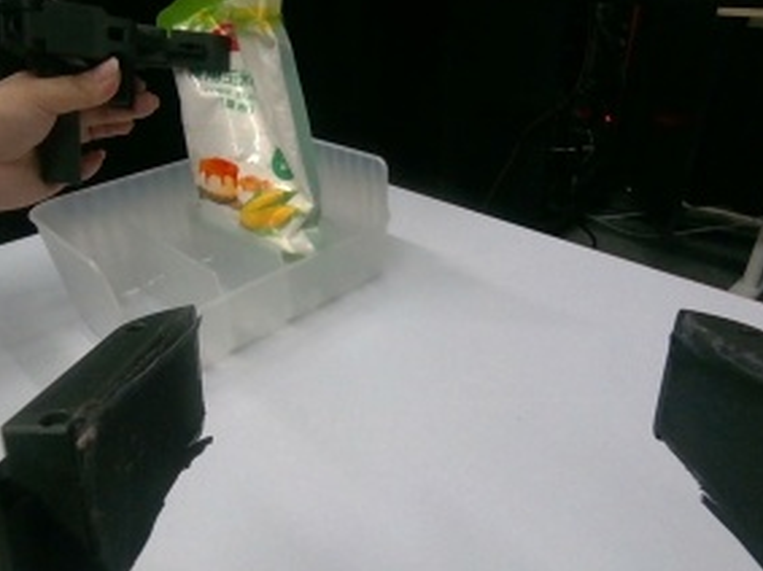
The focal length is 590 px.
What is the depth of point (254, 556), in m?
0.27
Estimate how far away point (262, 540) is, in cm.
27.9
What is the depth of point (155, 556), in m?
0.27
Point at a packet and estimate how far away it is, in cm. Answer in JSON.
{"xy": [243, 106], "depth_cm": 41.0}
